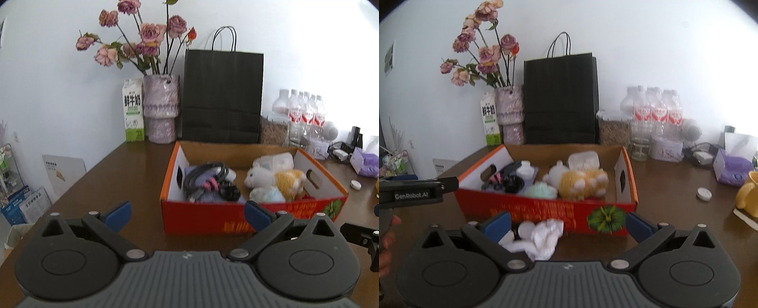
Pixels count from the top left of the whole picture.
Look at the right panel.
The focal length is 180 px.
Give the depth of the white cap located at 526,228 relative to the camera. 26.6 cm.
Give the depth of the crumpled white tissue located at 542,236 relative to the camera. 24.3 cm.
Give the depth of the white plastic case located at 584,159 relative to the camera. 37.0 cm.
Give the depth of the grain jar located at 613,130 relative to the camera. 54.4 cm.
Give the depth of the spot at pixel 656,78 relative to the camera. 51.2 cm.
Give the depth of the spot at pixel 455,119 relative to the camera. 85.0 cm.
